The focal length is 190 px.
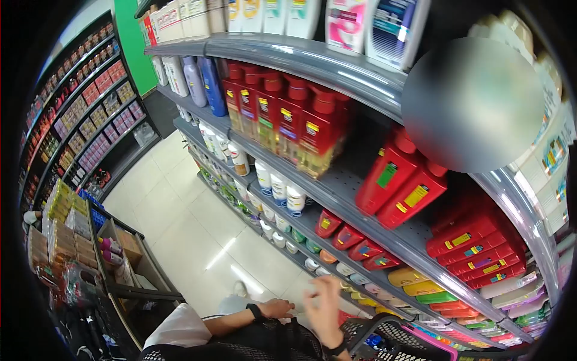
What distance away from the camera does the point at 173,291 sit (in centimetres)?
103.2

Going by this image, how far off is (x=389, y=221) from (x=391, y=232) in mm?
37

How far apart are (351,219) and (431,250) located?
22.0cm

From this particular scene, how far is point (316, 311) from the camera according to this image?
29.9cm

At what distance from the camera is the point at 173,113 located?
117.6cm

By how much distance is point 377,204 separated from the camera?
1.126 feet

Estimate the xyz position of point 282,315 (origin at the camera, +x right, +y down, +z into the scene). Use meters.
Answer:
(-0.052, 0.383, 0.452)

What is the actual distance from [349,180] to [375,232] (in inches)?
5.64

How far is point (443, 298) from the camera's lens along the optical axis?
1.337ft

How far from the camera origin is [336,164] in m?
0.467

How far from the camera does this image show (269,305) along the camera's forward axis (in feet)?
1.463

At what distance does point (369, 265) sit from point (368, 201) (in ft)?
1.273

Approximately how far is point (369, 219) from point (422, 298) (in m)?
0.507

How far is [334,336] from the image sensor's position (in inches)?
11.19

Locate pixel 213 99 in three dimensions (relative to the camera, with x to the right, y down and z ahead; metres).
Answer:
(-0.275, -0.276, 0.491)

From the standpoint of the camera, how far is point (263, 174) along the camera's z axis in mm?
649

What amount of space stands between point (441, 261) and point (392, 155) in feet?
0.991

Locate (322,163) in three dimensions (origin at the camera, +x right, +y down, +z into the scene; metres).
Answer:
(0.050, -0.053, 0.412)
